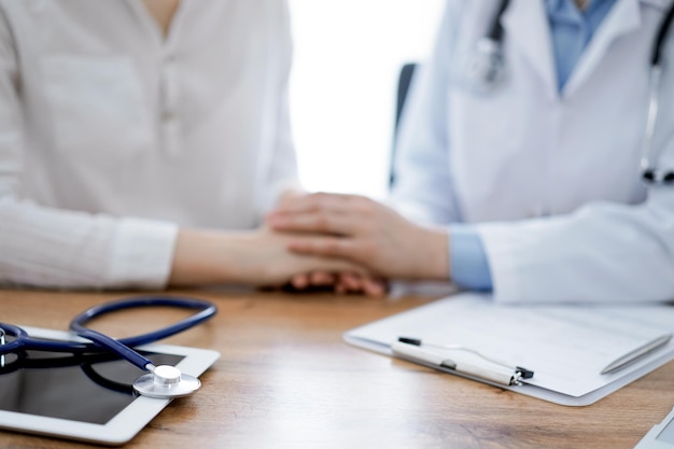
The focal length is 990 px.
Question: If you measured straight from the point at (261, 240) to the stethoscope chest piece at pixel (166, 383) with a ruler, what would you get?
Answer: 0.298 m.

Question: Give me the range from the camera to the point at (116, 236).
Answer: 0.895 m.

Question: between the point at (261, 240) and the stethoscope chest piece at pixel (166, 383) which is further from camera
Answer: The point at (261, 240).

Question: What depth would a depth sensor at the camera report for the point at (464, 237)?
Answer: 0.947 m.

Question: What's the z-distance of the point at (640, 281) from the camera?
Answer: 0.912 m.

